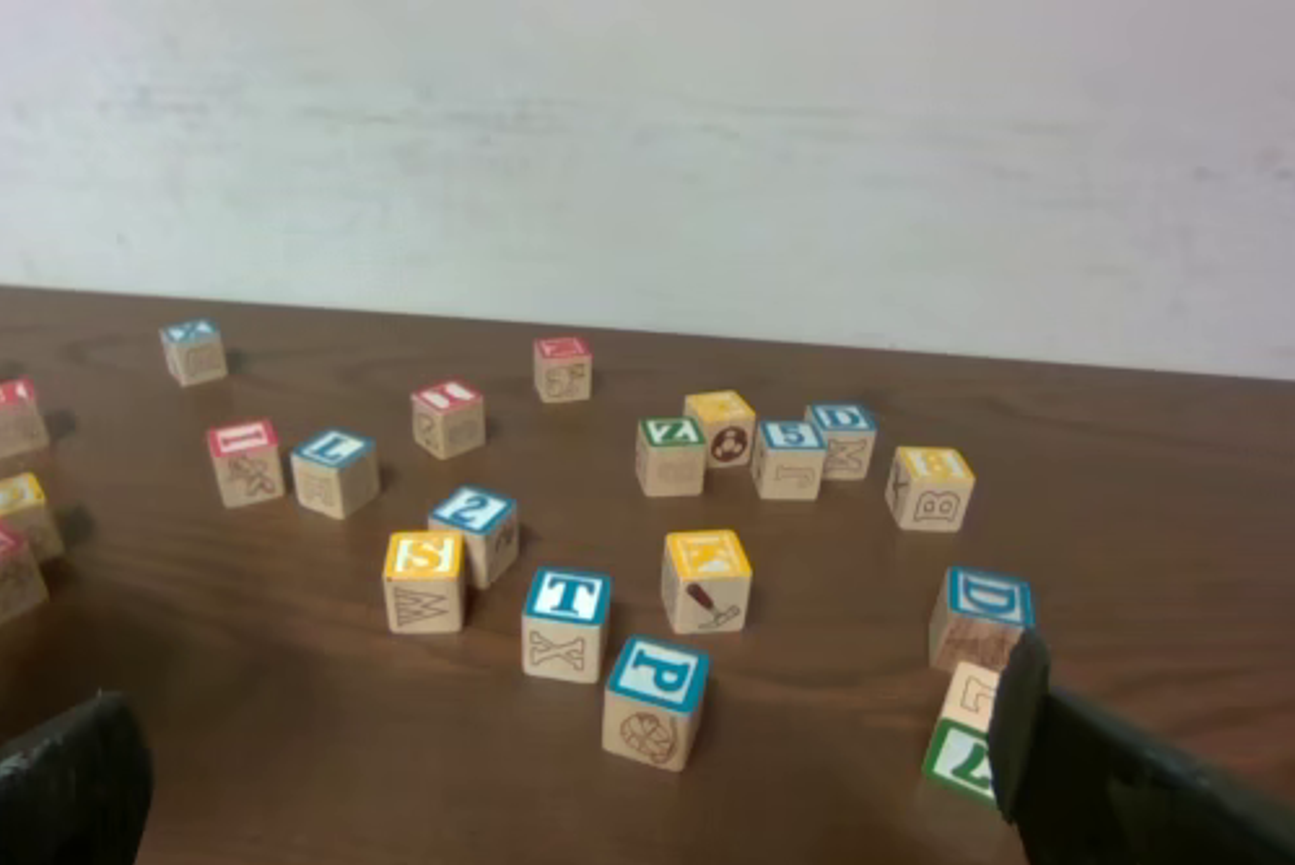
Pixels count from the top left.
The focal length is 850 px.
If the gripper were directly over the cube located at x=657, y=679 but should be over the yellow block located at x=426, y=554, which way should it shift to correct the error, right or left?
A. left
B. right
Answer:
A
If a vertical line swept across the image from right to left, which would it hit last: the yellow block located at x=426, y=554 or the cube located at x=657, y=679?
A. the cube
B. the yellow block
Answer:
B
